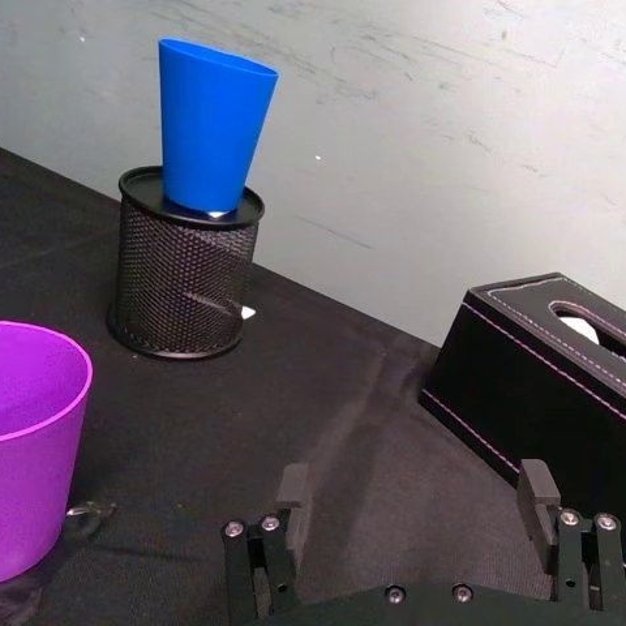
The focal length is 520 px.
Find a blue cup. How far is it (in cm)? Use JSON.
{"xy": [217, 91], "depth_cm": 26.0}
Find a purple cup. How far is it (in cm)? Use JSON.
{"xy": [26, 374], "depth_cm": 19.7}
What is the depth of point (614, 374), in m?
0.286
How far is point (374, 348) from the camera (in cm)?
41.5
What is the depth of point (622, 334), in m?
0.347
